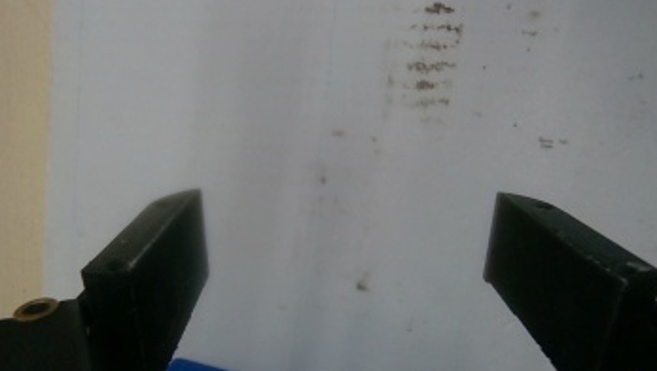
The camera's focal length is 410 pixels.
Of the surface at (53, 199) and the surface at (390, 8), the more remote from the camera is the surface at (53, 199).
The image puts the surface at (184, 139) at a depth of 28.2 cm.
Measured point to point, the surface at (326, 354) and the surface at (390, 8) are 23.1 cm apart.
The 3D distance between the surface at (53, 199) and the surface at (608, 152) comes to 37.7 cm.
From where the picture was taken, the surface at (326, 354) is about 28.2 cm away.
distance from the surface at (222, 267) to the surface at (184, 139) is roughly 9.4 cm
